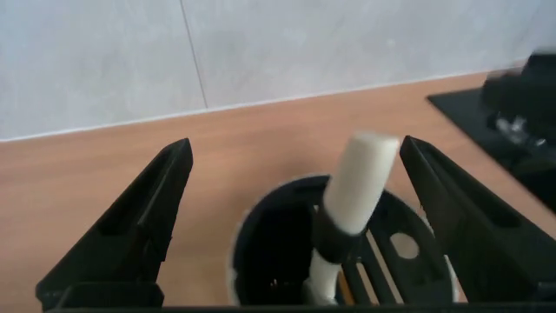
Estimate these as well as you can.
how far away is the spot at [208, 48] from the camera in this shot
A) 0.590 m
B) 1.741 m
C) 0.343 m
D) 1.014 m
A

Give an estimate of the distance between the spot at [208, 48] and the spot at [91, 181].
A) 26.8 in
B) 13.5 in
B

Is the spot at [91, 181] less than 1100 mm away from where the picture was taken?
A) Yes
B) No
A

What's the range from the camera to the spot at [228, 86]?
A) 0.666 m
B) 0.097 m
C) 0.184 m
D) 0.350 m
A

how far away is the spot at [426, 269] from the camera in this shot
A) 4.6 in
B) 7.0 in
B

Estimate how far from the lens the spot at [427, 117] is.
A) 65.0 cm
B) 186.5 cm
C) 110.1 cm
A

